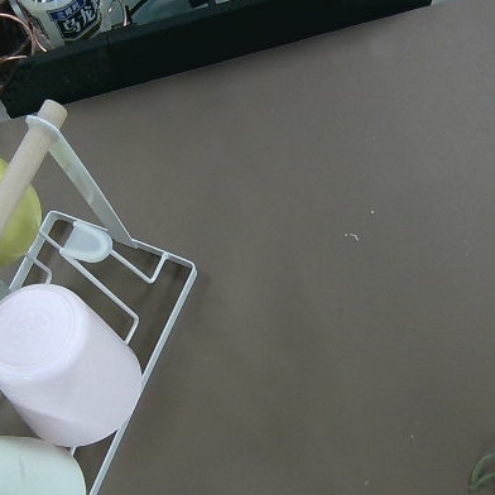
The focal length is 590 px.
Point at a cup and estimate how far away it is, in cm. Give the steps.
Pixel: (58, 363)
Edges: (15, 408), (103, 321)
Apparent size = sqrt((103 - 15)^2 + (408 - 321)^2) = 124 px
Physical size: about 6.3 cm
Depth = focal length * physical size / apparent size = 590 * 6.3 / 124 = 30.0 cm
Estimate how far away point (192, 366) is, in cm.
44.2
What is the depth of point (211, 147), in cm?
49.6
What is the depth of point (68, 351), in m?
0.287
